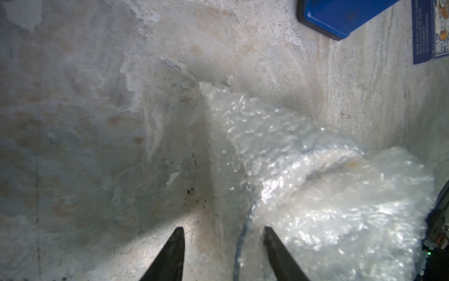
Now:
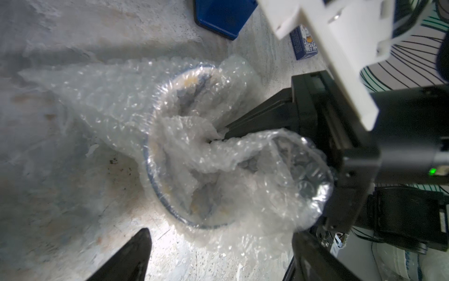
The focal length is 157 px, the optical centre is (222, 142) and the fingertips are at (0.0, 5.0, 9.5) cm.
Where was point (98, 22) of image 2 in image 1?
[193, 25]
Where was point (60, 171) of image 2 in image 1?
[142, 200]
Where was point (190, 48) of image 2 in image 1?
[286, 53]
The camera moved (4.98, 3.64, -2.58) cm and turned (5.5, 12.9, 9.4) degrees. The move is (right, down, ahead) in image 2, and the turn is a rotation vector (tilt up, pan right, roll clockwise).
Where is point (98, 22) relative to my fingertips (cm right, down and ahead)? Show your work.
Same point in image 1: (193, 25)
Lens distortion: small
Without the rotation = (193, 25) rotated by (-5.5, -12.9, -9.4) degrees = (139, 48)
Parallax in x = 139 - 98 = 41 px
Pixels from centre = 139 - 222 = -83 px
Depth = (focal length · move right - pixels from centre · move ahead) / parallax = (157 · 4.98 - (-83) · (-2.58)) / 41 = (781.86 - 214.14) / 41 = 567.72 / 41 = 13.8 cm
Right of the camera ≈ -10.9 cm
Down from the camera ≈ -9.9 cm
From the fingertips = (right, down, depth) - fingertips = (-10.9, -9.9, 13.8) - (0.0, 5.0, 9.5) = (-10.9, -14.9, 4.3) cm
Is that point where the fingertips would close? no
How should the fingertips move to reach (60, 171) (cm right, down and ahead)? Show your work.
Same point in image 1: (142, 200)
Lens distortion: small
Without the rotation = (142, 200) rotated by (-5.5, -12.9, -9.4) degrees = (100, 247)
Parallax in y = 247 - 171 = 76 px
Pixels from centre = 247 - 142 = 105 px
Depth = (focal length · move down - pixels from centre · move ahead) / parallax = (157 · 3.64 - 105 · (-2.58)) / 76 = (571.48 - (-270.9)) / 76 = 842.38 / 76 = 11.1 cm
Right of the camera ≈ -11.5 cm
Down from the camera ≈ 1.9 cm
From the fingertips = (right, down, depth) - fingertips = (-11.5, 1.9, 11.1) - (0.0, 5.0, 9.5) = (-11.5, -3.1, 1.6) cm
Is that point where the fingertips would close? no
